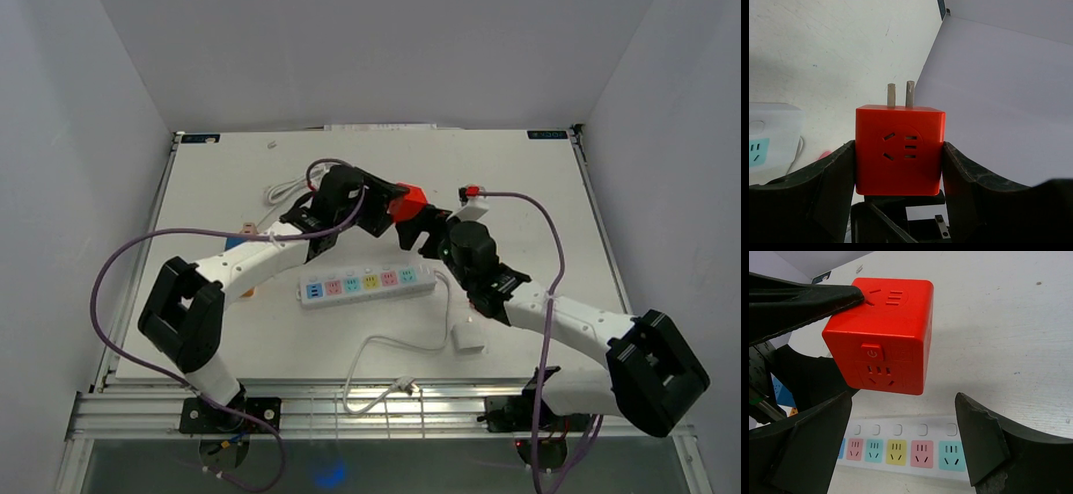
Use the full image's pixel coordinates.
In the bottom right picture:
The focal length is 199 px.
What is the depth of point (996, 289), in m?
0.321
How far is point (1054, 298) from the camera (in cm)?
27.0
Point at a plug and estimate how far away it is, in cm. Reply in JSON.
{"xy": [883, 335], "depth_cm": 10.6}
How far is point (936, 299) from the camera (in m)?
0.381
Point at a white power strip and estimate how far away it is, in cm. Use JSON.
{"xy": [901, 446], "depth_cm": 28.5}
